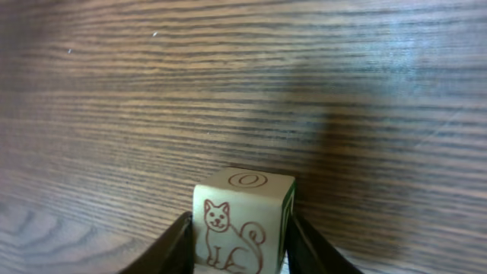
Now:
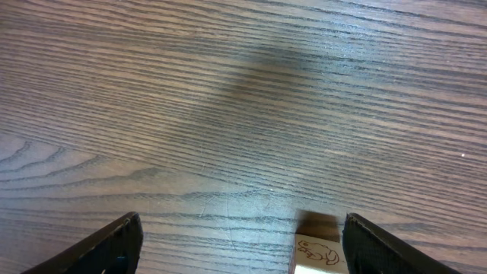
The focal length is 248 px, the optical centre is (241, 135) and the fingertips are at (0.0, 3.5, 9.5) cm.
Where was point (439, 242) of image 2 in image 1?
out of view
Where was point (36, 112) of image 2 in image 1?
[68, 183]
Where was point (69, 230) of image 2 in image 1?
out of view
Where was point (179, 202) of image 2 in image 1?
out of view
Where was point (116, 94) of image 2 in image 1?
[154, 158]
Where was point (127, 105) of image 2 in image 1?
[167, 171]
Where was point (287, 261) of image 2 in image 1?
out of view
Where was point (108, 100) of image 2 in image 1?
[144, 166]
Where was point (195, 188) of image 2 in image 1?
out of view
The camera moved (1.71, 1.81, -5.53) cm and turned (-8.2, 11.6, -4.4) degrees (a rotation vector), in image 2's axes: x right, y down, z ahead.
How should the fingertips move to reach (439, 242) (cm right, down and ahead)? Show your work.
Match in image 1: out of view, so can't triangulate
Depth ~ 15.1 cm
Right of the camera ~ 12.2 cm
Down from the camera ~ 6.6 cm
Offset = (right, down, depth) - fingertips = (12.2, 6.6, 15.1) - (0.0, 3.5, 9.5) = (12.2, 3.1, 5.6) cm
If I closed now, would that point be between the fingertips? no
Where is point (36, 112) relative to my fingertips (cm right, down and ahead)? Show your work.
Match in image 1: (68, 183)
Lens distortion: small
Corrected for the turn = (68, 183) rotated by (8.2, -11.6, 4.4) degrees = (-19, 135)
Shift in x = -19 - 36 = -55 px
Pixels from centre = -19 - 241 = -260 px
Depth = (focal length * move right - pixels from centre * move ahead) / shift = (248 * 1.71 - (-260) * (-5.53)) / (-55) = (424.08 - 1437.8) / (-55) = -1013.72 / (-55) = 18.4 cm
Right of the camera ~ -15.4 cm
Down from the camera ~ -1.8 cm
Offset = (right, down, depth) - fingertips = (-15.4, -1.8, 18.4) - (0.0, 3.5, 9.5) = (-15.4, -5.3, 8.9) cm
If I closed now, would that point be between the fingertips? no
